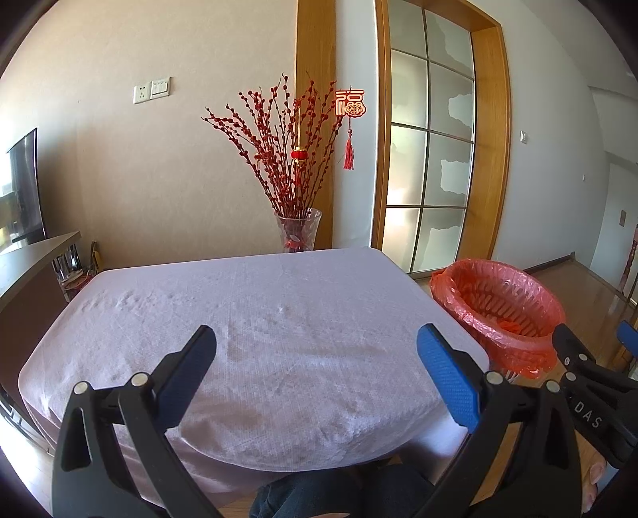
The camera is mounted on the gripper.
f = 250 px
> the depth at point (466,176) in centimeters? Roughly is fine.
About 147 centimeters
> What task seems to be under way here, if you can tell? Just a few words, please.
unclear; no obvious task yet
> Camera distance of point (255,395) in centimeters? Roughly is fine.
About 21 centimeters
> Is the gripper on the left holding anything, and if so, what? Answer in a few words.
no, nothing
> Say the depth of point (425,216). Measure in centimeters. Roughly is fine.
About 153 centimeters
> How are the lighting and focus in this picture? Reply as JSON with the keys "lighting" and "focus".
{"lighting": "bright indoor light", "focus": "mostly sharp"}
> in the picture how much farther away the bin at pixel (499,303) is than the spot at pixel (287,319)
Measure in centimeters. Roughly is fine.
About 14 centimeters
